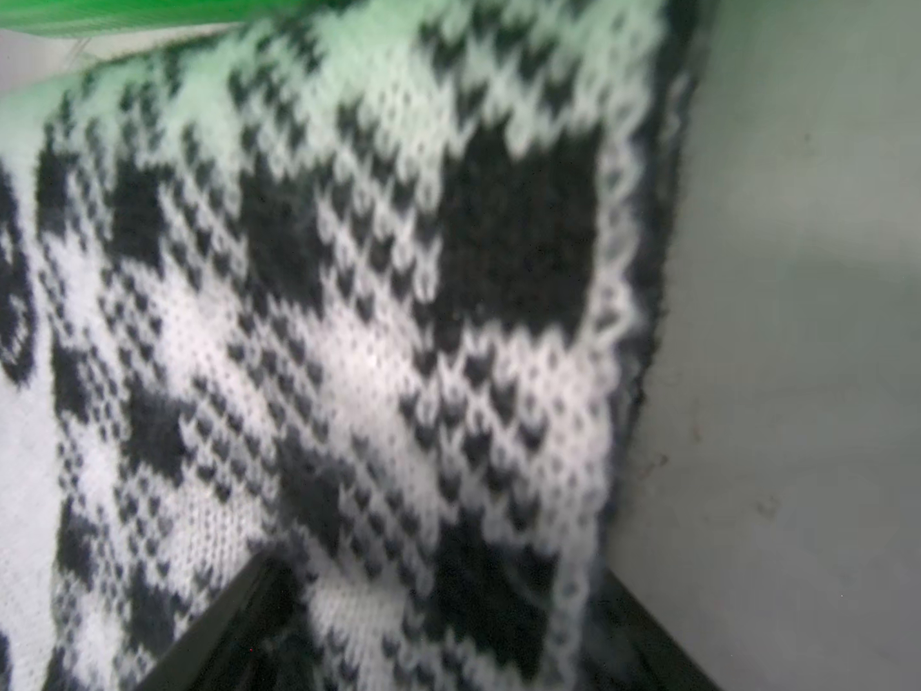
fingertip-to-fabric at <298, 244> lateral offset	Left 0.020 metres
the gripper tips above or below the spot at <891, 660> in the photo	Above
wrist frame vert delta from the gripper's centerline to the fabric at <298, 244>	Up 0.068 metres
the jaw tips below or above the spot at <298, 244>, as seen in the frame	Below
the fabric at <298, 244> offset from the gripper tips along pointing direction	0.006 metres
